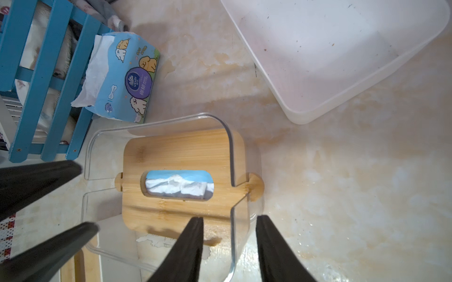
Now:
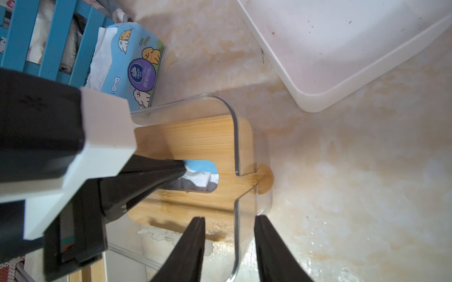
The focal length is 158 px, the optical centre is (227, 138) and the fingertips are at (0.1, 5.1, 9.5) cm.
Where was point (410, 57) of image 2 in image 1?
[383, 79]
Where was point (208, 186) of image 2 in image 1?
[205, 194]
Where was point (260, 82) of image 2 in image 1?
[253, 94]
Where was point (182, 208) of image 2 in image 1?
[179, 216]
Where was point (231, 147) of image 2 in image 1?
[226, 158]
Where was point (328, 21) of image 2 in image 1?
[314, 42]
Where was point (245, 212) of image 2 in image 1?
[239, 218]
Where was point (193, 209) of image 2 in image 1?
[190, 215]
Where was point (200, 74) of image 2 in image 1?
[196, 84]
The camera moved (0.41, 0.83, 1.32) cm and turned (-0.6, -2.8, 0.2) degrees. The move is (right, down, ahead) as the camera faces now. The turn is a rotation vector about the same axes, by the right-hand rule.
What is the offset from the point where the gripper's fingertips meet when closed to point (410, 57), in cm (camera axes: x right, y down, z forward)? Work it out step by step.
Same point in image 1: (383, 79)
Lens distortion: small
Without the rotation = (383, 79) rotated by (0.6, 2.8, -0.2) degrees = (400, 73)
Disparity in y = 73 - 57 = 16 px
Pixels from centre = 73 - 138 = -65 px
Depth = (focal length * move down - pixels from centre * move ahead) / disparity = (158 * 0.83 - (-65) * 1.32) / 16 = (131.14 - (-85.8)) / 16 = 216.94 / 16 = 13.6 cm
Right of the camera ≈ 15.8 cm
Down from the camera ≈ -6.6 cm
Offset = (right, down, depth) - fingertips = (15.8, -6.6, 13.6) - (0.1, 5.1, 9.5) = (15.7, -11.7, 4.1) cm
Between the fingers? no
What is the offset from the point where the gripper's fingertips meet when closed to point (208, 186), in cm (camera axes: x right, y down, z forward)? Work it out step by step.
Same point in image 1: (205, 194)
Lens distortion: small
Without the rotation = (205, 194) rotated by (0.6, 2.8, -0.2) degrees = (213, 192)
Disparity in y = 192 - 186 = 6 px, too small to triangulate
Depth by eye ≈ 15.6 cm
Right of the camera ≈ -1.9 cm
Down from the camera ≈ 4.4 cm
Offset = (right, down, depth) - fingertips = (-1.9, 4.4, 15.6) - (0.1, 5.1, 9.5) = (-2.0, -0.7, 6.1) cm
Between the fingers? no
